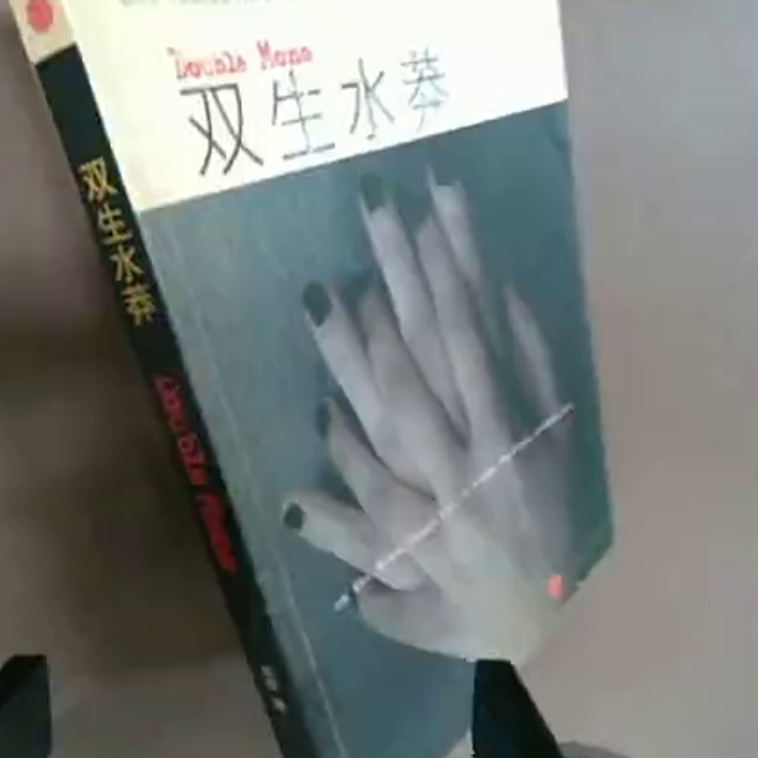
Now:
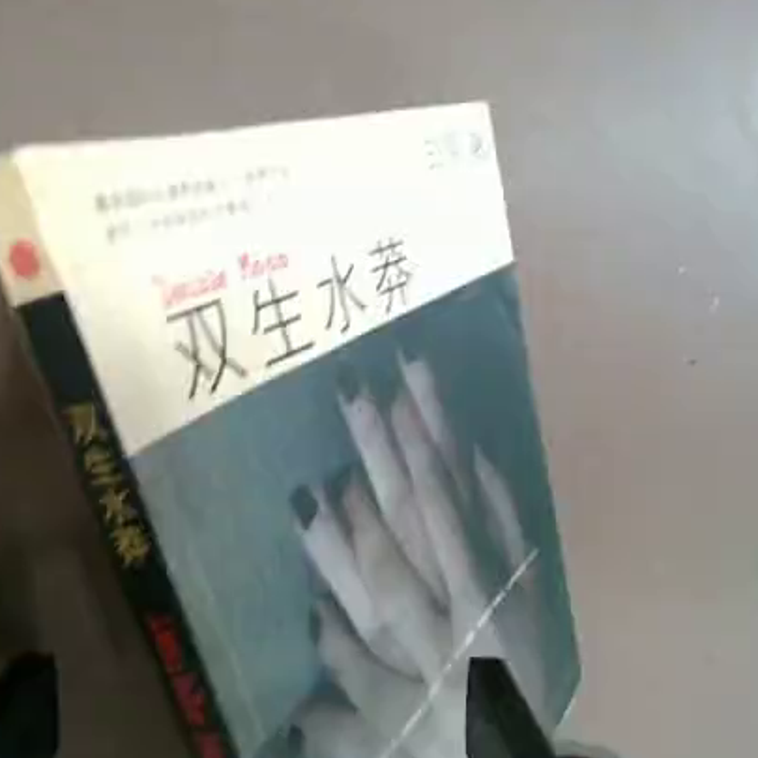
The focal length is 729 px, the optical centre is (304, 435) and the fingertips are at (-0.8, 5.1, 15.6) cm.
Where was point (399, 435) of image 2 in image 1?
[424, 255]
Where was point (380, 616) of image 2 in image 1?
[393, 428]
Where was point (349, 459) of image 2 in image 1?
[367, 268]
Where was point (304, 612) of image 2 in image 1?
[311, 406]
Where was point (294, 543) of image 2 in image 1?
[304, 337]
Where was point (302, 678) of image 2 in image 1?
[306, 465]
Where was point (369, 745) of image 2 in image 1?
[373, 544]
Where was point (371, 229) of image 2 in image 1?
[404, 38]
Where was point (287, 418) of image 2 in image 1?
[303, 214]
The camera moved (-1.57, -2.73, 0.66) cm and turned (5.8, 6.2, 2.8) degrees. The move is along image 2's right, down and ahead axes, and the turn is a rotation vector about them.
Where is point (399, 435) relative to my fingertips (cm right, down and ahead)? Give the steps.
Same point in image 1: (424, 255)
Lens distortion: small
With the camera's turn undone = (424, 255) rotated by (-5.8, -6.2, -2.8) degrees = (336, 330)
Parallax in y = 330 - 435 = -105 px
Pixels from centre = 330 - 435 = -105 px
Depth = (focal length · move down - pixels from centre · move ahead) / parallax = (729 · (-2.73) - (-105) · 0.66) / (-105) = (-1990.17 - (-69.3)) / (-105) = -1920.87 / (-105) = 18.3 cm
Right of the camera = (x - centre x) · depth / focal length = (399 - 304) · 18.3 / 729 = 2.4 cm
Down from the camera = (y - centre y) · depth / focal length = (435 - 435) · 18.3 / 729 = 0.0 cm
Offset = (right, down, depth) - fingertips = (2.4, 0.0, 18.3) - (-0.8, 5.1, 15.6) = (3.2, -5.1, 2.7) cm
Between the fingers? no
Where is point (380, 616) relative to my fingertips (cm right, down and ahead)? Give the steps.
Same point in image 1: (393, 428)
Lens distortion: small
With the camera's turn undone = (393, 428) rotated by (-5.8, -6.2, -2.8) degrees = (315, 499)
Parallax in y = 499 - 616 = -117 px
Pixels from centre = 499 - 435 = 64 px
Depth = (focal length · move down - pixels from centre · move ahead) / parallax = (729 · (-2.73) - 64 · 0.66) / (-117) = (-1990.17 - 42.24) / (-117) = -2032.41 / (-117) = 17.4 cm
Right of the camera = (x - centre x) · depth / focal length = (380 - 304) · 17.4 / 729 = 1.8 cm
Down from the camera = (y - centre y) · depth / focal length = (616 - 435) · 17.4 / 729 = 4.3 cm
Offset = (right, down, depth) - fingertips = (1.8, 4.3, 17.4) - (-0.8, 5.1, 15.6) = (2.6, -0.8, 1.8) cm
Between the fingers? no
